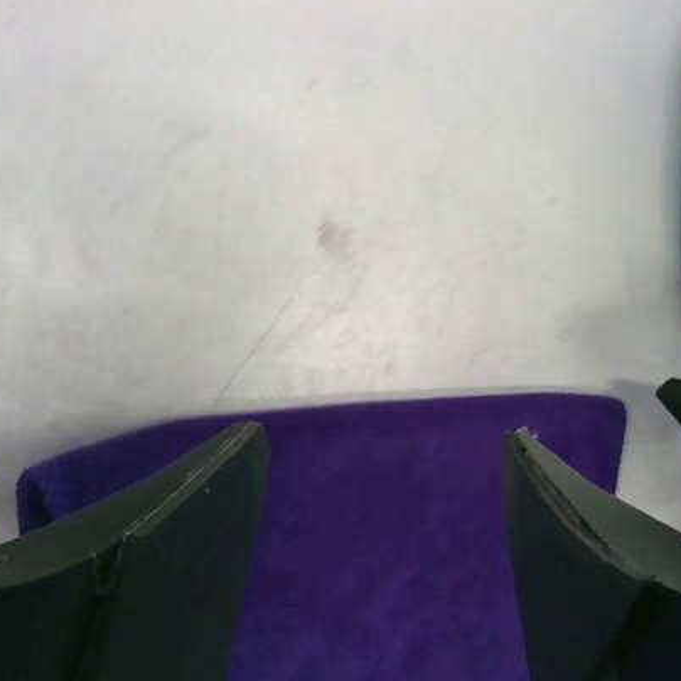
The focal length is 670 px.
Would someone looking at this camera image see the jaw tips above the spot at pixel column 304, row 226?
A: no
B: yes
A: no

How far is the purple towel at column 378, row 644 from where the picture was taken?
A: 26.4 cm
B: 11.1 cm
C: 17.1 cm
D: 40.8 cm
A: 26.4 cm

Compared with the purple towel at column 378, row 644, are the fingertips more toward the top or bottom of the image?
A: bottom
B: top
B: top

